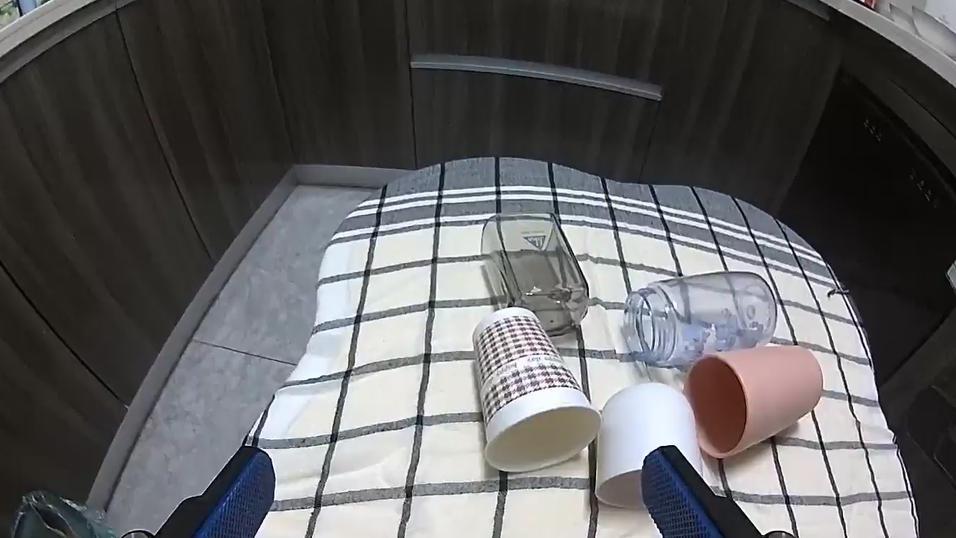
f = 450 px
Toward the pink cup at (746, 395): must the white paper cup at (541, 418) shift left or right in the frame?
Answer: right
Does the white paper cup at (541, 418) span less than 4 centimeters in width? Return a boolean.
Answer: false
